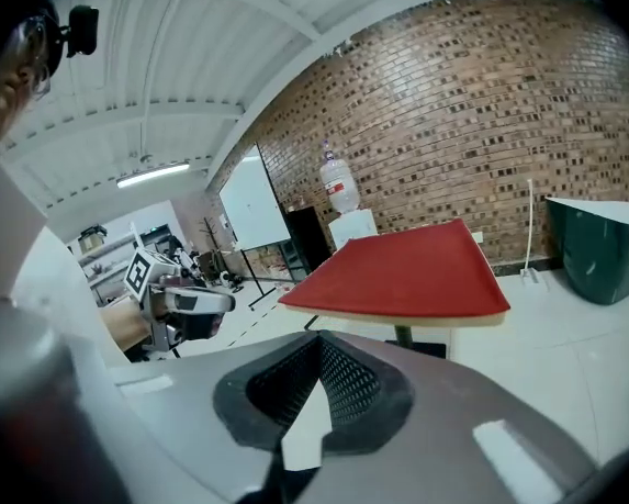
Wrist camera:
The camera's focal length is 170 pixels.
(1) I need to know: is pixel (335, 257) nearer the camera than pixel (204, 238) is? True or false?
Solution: true
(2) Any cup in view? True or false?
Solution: false
